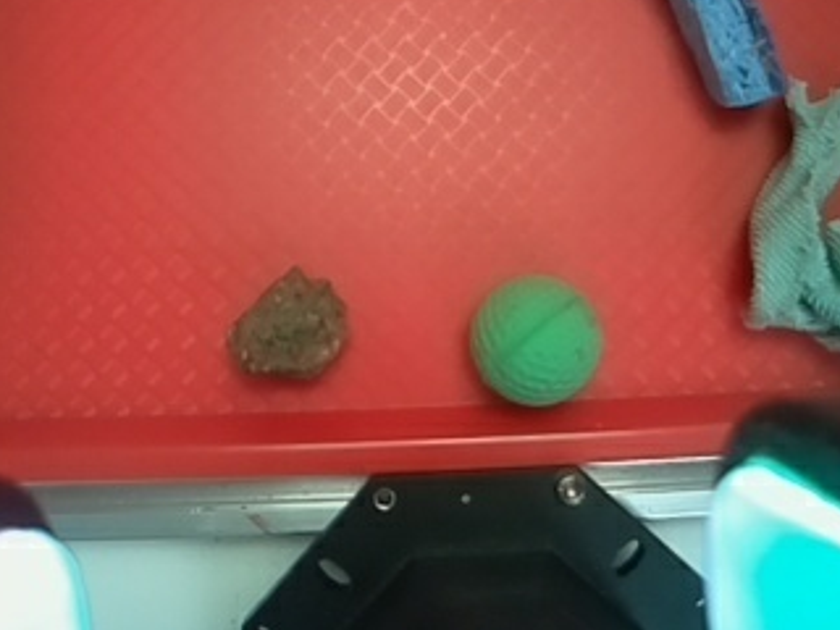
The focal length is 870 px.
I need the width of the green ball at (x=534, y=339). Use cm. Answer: 3.9 cm.
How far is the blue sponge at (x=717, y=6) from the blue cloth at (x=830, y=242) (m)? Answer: 0.086 m.
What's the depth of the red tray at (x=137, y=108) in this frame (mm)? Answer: 296 mm.
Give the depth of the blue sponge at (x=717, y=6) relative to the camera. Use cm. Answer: 27.4 cm.
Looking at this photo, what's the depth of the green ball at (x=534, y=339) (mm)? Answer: 265 mm.
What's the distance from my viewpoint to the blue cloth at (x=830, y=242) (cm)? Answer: 28.1 cm.
